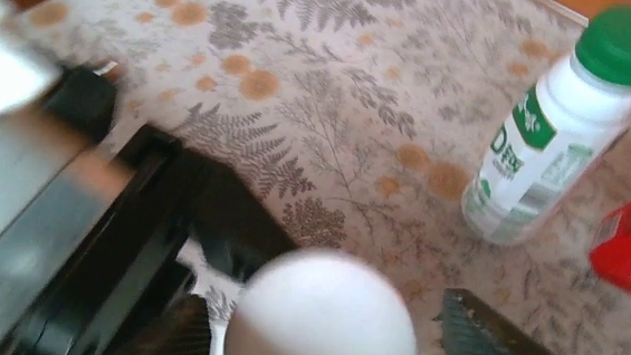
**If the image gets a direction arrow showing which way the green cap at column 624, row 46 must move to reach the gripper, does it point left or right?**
left

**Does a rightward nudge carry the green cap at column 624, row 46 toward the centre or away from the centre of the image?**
away from the centre

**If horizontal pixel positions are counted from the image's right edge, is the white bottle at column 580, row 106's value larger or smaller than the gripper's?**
smaller

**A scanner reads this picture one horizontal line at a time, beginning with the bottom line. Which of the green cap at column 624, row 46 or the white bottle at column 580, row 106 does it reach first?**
the white bottle

